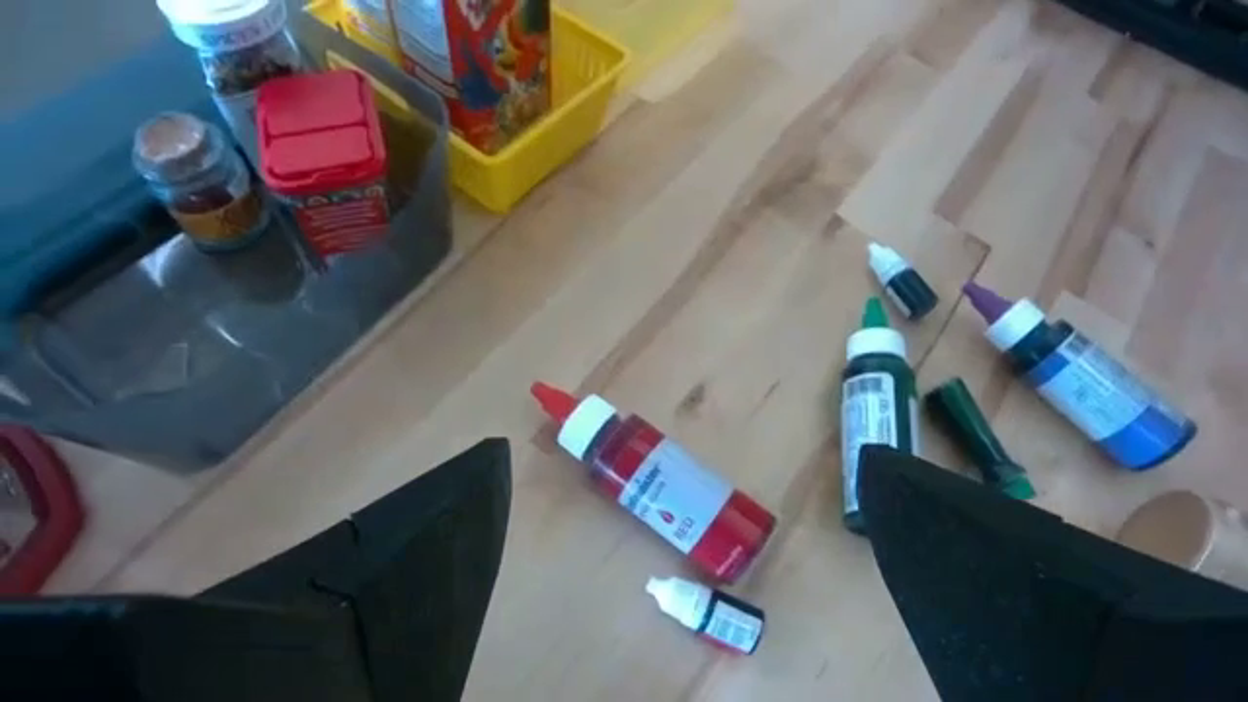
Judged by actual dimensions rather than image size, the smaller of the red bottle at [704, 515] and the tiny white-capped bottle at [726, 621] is the tiny white-capped bottle.
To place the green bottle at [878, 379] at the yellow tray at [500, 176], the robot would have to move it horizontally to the left in the image.
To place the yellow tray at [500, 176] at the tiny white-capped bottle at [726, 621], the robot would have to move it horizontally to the right in the image.
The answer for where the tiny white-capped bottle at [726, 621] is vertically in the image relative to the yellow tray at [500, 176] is down.
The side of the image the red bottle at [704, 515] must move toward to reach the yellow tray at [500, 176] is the left.
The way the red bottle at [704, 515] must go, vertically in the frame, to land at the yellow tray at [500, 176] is up.
